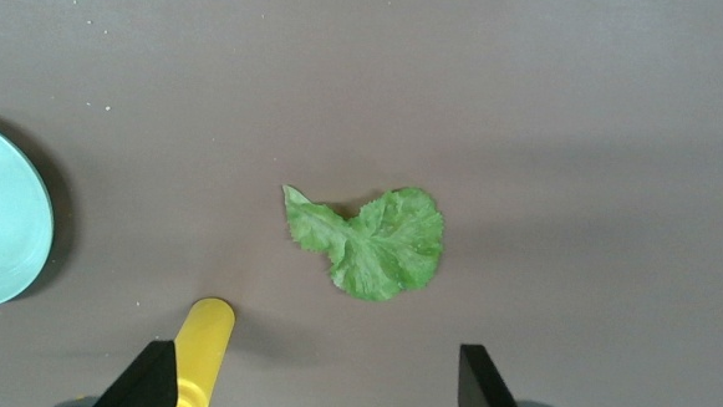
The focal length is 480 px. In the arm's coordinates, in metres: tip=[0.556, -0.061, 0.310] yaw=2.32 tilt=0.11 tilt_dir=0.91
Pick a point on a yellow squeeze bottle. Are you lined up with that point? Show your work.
Yellow squeeze bottle: pixel (203, 339)
Going straight down, the gripper lands at: (334, 171)
Offset right in the picture: about -0.119 m
Offset up in the picture: about -0.140 m
Picture right, in the arm's axes = (cos(yaw), sin(yaw)) = (cos(2.32), sin(2.32)) = (-0.681, 0.732)
Picture up, in the arm's axes = (-sin(yaw), cos(yaw)) = (-0.732, -0.681)
Move = offset right * picture right + offset up * picture up = -0.119 * (-0.681, 0.732) + (-0.140) * (-0.732, -0.681) = (0.184, 0.008) m
Goal = tip + move = (0.556, -0.061) + (0.184, 0.008) = (0.740, -0.053) m
Length of the move = sqrt(0.184^2 + 0.008^2) = 0.184 m
Lined up (within 0.02 m)? 0.184 >= 0.02, so no
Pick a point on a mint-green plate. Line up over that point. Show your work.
Mint-green plate: pixel (0, 199)
Going straight down, the gripper lands at: (334, 171)
Offset right in the picture: about -0.323 m
Offset up in the picture: about -0.023 m
Picture right, in the arm's axes = (cos(yaw), sin(yaw)) = (cos(2.32), sin(2.32)) = (-0.681, 0.732)
Picture up, in the arm's axes = (-sin(yaw), cos(yaw)) = (-0.732, -0.681)
Move = offset right * picture right + offset up * picture up = -0.323 * (-0.681, 0.732) + (-0.023) * (-0.732, -0.681) = (0.237, -0.221) m
Goal = tip + move = (0.556, -0.061) + (0.237, -0.221) = (0.793, -0.282) m
Length of the move = sqrt(0.237^2 + (-0.221)^2) = 0.324 m
Lined up before the move (within 0.02 m)? 0.324 >= 0.02, so no
